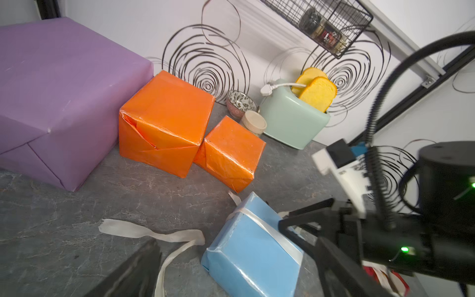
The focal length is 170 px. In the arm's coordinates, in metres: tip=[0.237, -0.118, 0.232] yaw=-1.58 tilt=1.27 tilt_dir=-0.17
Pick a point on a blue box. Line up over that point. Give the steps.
Blue box: at (246, 261)
Where the gripper would land: (162, 289)
Offset right in the picture: about 0.095 m
Offset up in the picture: about 0.028 m
Picture right, in the arm's axes = (cos(yaw), sin(yaw)) = (cos(-1.58), sin(-1.58)) = (-0.009, -1.000)
Picture up, in the arm's axes = (-sin(yaw), cos(yaw)) = (1.000, -0.009)
Move = offset right * picture right + offset up * picture up = 0.095 * (-0.009, -1.000) + 0.028 * (1.000, -0.009) = (0.027, -0.095) m
New position = tip + move = (0.237, -0.118) + (0.027, -0.095) = (0.264, -0.213) m
Distance to move = sqrt(0.027^2 + (-0.095)^2) = 0.099 m
Already lined up (within 0.02 m)? 0.099 >= 0.02, so no
